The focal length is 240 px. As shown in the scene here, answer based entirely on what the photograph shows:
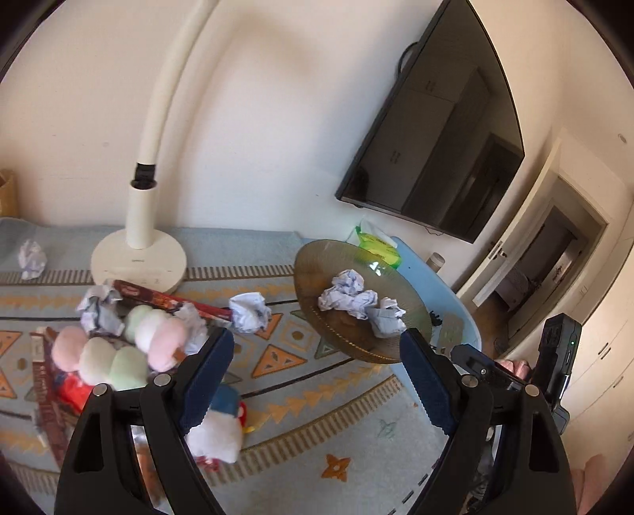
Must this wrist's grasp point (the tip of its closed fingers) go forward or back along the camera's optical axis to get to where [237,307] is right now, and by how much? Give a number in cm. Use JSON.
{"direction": "forward", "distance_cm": 15.3}

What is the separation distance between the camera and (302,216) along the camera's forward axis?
1.809 ft

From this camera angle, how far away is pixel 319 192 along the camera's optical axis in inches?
20.64

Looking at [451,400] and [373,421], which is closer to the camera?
[451,400]

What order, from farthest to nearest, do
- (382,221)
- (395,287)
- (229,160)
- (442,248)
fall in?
(442,248), (382,221), (395,287), (229,160)

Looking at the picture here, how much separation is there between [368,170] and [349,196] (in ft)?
0.197

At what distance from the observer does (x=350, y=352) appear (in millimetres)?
304

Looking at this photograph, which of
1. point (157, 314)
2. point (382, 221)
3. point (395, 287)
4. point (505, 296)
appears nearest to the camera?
point (157, 314)

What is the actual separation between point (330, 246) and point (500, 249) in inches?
62.98

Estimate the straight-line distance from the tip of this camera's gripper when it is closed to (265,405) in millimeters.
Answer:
182

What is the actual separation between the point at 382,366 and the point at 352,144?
440 mm

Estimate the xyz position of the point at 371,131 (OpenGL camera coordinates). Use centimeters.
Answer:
(9.5, 22.2, -35.6)

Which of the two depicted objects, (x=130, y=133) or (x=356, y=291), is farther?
(x=356, y=291)

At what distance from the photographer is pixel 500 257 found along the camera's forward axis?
58.26 inches

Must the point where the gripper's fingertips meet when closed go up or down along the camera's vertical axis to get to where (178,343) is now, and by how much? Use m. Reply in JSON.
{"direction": "down", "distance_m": 0.035}

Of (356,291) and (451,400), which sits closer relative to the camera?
(451,400)

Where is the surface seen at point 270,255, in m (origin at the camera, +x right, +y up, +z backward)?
(-0.087, 0.018, -0.475)

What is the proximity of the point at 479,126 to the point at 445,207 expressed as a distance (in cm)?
27.0

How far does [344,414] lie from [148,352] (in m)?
0.245

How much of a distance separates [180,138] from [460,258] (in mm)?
1598

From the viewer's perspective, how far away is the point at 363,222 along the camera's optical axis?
66.3 cm

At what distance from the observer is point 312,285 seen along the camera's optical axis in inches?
17.73

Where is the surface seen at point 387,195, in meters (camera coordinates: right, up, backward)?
(0.151, 0.142, -0.474)

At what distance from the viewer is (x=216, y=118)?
0.310 meters

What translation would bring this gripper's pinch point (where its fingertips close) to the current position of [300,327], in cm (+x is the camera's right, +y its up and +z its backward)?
(-2.1, -6.3, -24.0)

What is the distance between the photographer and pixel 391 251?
2.073 feet

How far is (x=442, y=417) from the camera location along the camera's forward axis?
0.063 metres
